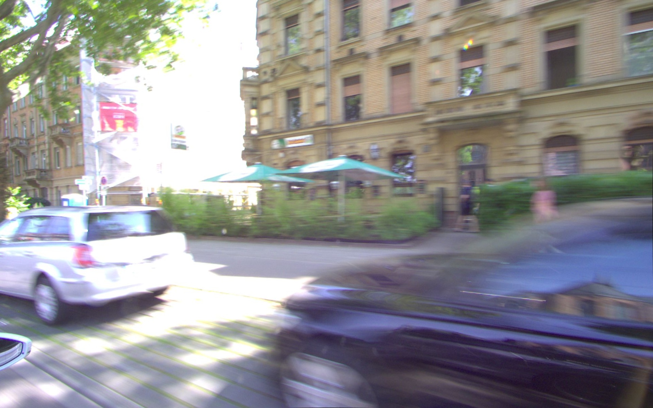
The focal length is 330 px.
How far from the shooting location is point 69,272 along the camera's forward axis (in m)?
4.05

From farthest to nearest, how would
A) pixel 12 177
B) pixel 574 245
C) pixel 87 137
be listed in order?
pixel 87 137, pixel 12 177, pixel 574 245

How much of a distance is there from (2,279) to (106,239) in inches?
86.8

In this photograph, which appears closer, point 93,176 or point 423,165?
point 423,165

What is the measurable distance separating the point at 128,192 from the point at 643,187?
28.8 m

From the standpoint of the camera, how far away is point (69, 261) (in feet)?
13.2

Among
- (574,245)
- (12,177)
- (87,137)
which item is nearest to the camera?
(574,245)

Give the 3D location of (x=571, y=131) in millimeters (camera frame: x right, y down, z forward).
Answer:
(8927, -2757, 12178)

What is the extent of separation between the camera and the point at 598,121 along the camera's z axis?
1170 cm

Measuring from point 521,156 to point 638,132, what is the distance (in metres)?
3.52

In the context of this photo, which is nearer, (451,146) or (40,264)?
(40,264)

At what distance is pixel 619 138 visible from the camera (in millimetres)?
11435

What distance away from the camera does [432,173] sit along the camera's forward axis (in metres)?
14.5

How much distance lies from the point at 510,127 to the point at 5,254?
14.0 meters

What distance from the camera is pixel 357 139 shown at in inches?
646

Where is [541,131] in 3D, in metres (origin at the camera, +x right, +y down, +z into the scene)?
(8.07, -2.86, 12.55)

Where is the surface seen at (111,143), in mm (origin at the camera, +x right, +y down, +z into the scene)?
(-16373, -4849, 25365)

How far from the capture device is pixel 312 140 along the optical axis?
686 inches

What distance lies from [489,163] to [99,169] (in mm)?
26477

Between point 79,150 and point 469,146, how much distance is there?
33.5m

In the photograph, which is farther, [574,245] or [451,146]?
[451,146]

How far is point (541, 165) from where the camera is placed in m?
12.7

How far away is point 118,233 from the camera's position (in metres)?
4.37
